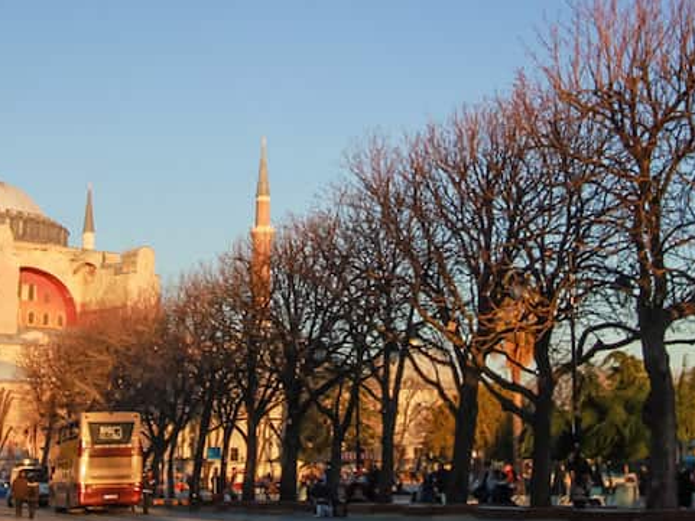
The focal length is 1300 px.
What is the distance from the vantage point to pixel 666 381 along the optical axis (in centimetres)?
2578

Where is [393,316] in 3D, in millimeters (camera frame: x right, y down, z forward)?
(1379, 1650, 38992)

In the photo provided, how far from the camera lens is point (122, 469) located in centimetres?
4685

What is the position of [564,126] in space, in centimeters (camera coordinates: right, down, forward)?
(487, -302, 2903)

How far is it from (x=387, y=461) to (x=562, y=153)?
17406 mm

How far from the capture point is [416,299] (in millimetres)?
32330

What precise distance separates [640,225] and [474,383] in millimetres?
8125

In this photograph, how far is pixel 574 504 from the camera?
115 ft

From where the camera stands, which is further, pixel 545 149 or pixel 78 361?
pixel 78 361

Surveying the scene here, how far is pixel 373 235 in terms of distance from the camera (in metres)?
36.5

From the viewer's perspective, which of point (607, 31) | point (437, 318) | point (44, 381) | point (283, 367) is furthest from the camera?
point (44, 381)

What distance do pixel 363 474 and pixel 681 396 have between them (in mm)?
16443

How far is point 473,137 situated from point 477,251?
289 cm

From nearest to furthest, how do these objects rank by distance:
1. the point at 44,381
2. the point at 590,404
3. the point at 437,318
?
the point at 437,318, the point at 590,404, the point at 44,381

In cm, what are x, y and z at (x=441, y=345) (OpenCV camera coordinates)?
(256, 230, 3579)

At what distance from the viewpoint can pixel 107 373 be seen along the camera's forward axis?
6537 centimetres

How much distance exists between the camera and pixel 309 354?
45240mm

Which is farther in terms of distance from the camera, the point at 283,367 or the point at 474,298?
the point at 283,367

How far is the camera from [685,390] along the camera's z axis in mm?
67018

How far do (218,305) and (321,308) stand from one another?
7892 millimetres

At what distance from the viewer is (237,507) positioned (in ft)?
160

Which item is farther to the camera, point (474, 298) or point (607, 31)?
point (474, 298)

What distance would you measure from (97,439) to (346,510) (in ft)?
37.2
